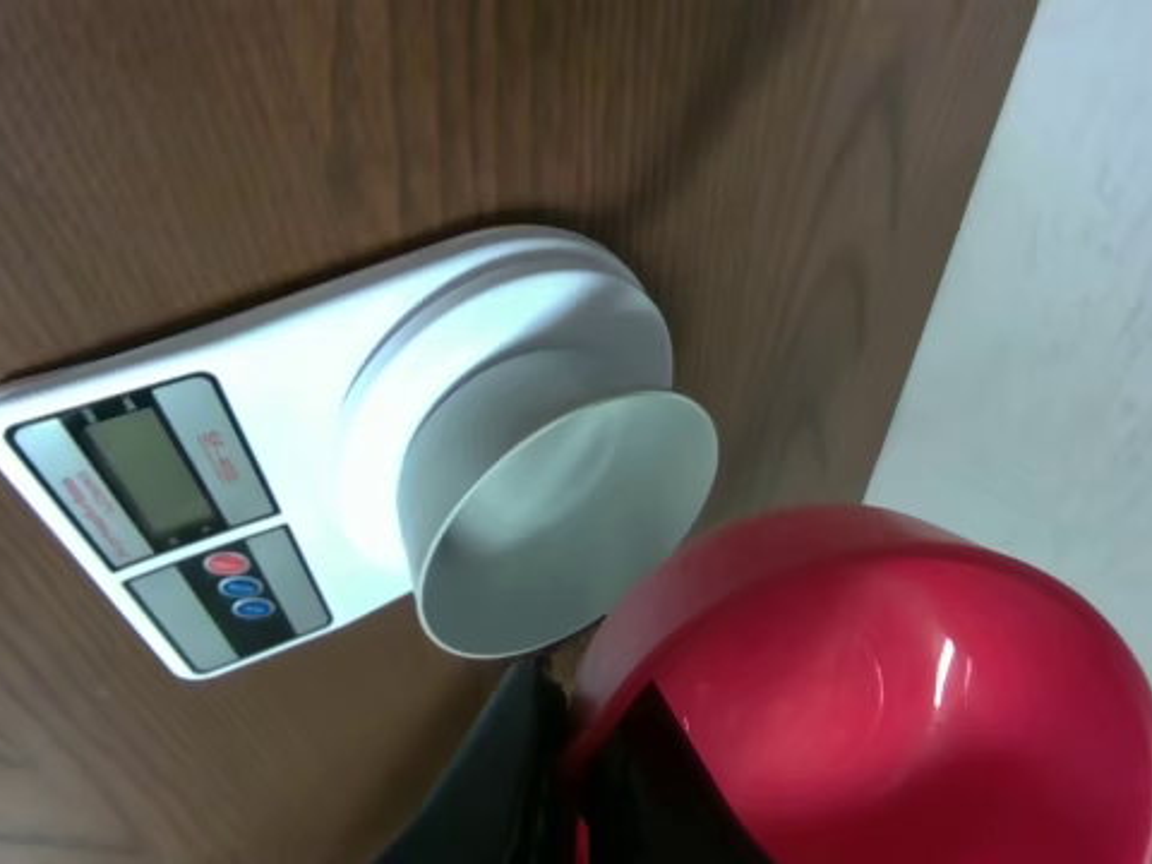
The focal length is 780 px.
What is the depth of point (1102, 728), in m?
0.102
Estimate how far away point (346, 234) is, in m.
0.244
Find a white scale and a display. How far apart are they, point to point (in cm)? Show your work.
White scale: pixel (418, 433), depth: about 25.4 cm
Display: pixel (130, 440), depth: about 22.6 cm
Gap in the image plane: about 7.9 cm
Depth gap = 25.4 - 22.6 = 2.8 cm
Total distance = sqrt(gap in the image plane^2 + depth gap^2) = sqrt(7.9^2 + 2.8^2) = 8.4 cm
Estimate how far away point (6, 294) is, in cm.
20.1
